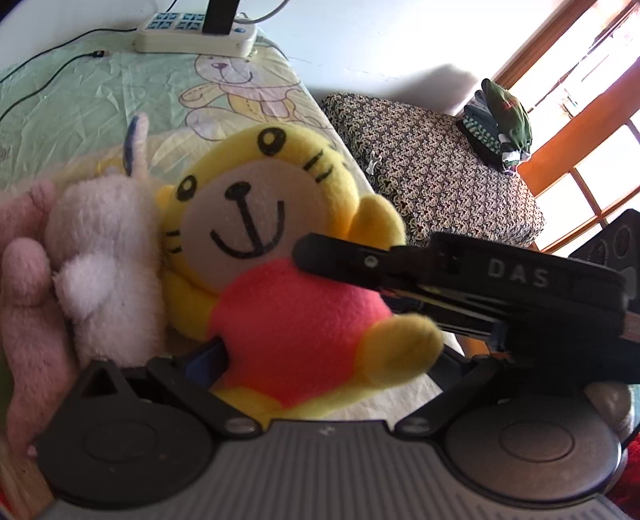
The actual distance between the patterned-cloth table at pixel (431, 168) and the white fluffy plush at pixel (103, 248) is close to 64.0cm.
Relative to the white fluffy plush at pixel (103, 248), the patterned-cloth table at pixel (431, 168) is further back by 51.2cm.
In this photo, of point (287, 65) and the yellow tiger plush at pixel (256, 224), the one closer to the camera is the yellow tiger plush at pixel (256, 224).
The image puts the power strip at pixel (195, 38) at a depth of 26.1cm.
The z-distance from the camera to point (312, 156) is 14.5cm.
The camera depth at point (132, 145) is 13.4cm.
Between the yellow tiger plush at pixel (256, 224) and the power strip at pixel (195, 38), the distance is 32.2cm.
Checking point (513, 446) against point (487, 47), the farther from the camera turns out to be point (487, 47).
